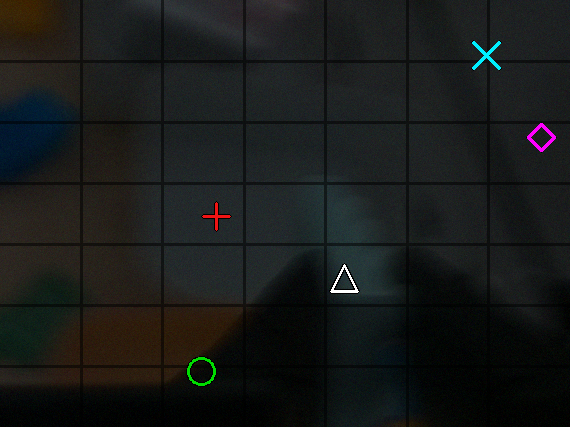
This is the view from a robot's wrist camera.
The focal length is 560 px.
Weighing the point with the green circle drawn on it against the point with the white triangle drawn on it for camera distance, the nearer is the point with the green circle drawn on it.
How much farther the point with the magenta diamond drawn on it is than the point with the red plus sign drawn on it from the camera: 61.5 inches.
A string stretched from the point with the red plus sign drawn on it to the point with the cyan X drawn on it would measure 75.2 inches.
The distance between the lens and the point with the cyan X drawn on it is 79.1 inches.
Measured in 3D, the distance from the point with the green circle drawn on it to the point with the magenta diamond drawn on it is 83.6 inches.
